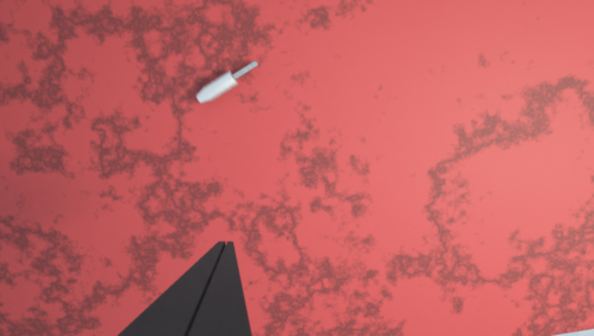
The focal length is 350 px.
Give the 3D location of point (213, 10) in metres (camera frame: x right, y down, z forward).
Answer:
(-0.053, -0.099, 0.219)

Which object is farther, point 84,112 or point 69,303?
point 69,303

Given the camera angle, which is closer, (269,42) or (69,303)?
(269,42)

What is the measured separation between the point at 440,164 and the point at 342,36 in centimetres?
10.9

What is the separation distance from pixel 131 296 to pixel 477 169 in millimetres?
263

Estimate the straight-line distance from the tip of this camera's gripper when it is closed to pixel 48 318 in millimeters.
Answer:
207

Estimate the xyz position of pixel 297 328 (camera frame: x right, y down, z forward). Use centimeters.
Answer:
(0.0, 12.1, 26.3)

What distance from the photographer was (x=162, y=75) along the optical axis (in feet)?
0.744

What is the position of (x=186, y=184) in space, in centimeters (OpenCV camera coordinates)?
(-7.6, 1.1, 24.1)

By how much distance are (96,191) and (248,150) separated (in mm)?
109

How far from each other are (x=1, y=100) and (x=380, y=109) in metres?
0.249

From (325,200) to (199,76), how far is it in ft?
0.388

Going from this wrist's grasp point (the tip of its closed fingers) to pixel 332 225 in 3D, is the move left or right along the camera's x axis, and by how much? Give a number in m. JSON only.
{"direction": "right", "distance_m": 0.055}

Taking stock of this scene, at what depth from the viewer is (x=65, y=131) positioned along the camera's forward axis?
0.233 metres

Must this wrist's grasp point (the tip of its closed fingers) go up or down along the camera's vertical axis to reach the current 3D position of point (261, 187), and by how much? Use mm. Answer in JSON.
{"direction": "up", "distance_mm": 20}

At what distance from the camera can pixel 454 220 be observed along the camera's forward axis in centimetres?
24.8

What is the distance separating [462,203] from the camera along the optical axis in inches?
9.66

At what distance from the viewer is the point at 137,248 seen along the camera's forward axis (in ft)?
0.819

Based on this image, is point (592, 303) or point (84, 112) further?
point (592, 303)

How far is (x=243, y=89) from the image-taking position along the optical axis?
229mm

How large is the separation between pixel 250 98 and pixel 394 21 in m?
0.104

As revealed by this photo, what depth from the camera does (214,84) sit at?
0.218 meters

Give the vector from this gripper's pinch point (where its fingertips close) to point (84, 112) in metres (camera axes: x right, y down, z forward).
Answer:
(-0.111, -0.070, 0.083)

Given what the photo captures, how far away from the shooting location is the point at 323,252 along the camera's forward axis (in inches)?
9.90

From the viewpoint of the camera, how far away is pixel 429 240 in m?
0.250
